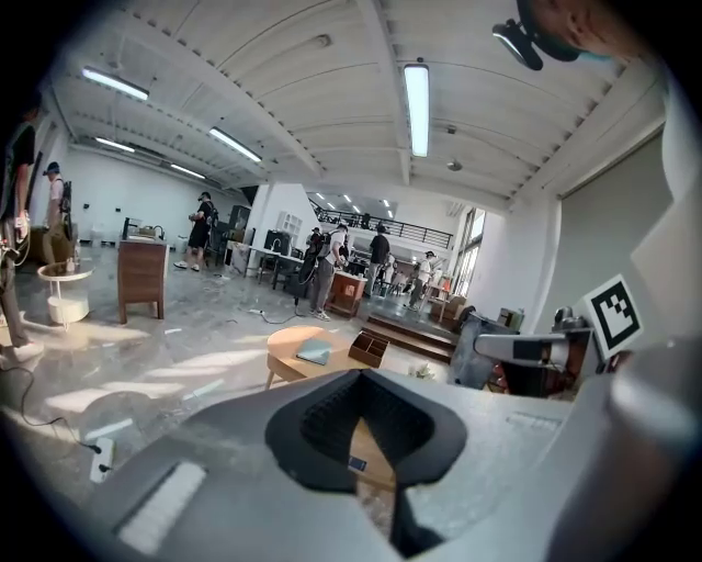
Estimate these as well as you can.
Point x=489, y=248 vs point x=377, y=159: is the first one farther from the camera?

yes

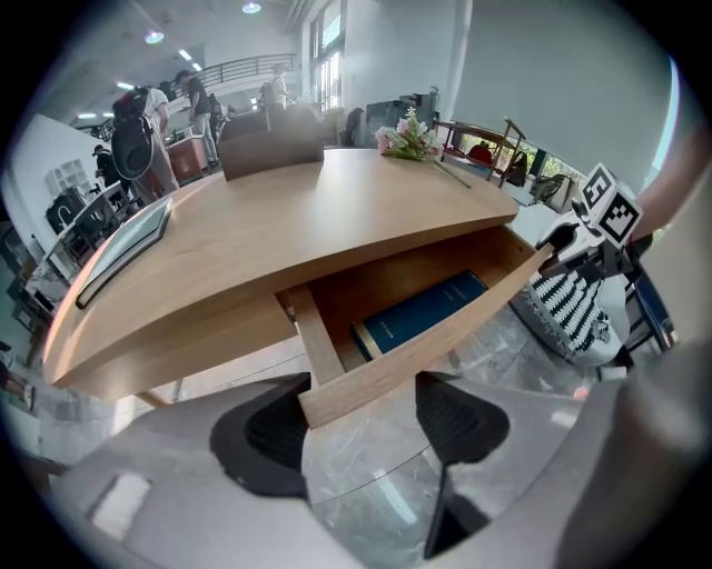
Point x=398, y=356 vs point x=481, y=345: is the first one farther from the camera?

no

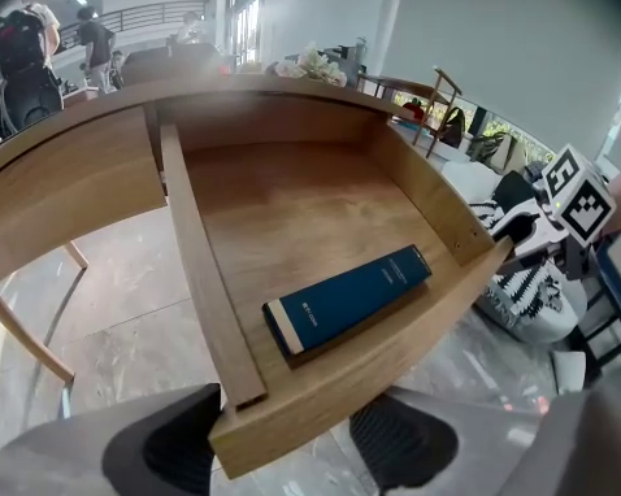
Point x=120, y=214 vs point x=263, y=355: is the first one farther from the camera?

yes

